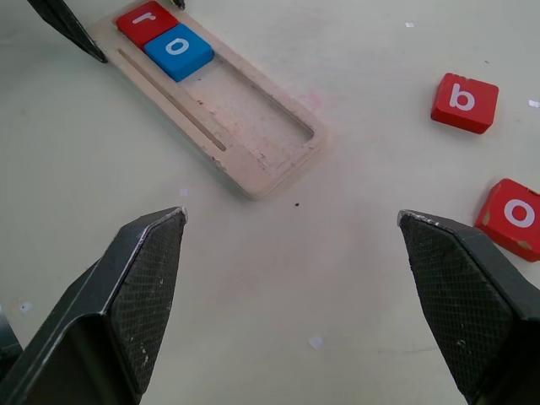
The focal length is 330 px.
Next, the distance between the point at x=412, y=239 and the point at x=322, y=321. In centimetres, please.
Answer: Roughly 6.5 centimetres
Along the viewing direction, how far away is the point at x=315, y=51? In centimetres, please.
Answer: Roughly 21.8 centimetres
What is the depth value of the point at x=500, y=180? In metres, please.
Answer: Roughly 0.171 metres
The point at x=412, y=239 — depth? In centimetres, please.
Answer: Roughly 9.5 centimetres
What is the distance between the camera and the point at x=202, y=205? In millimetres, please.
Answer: Roughly 176 millimetres
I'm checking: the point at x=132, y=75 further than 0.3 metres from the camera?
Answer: No
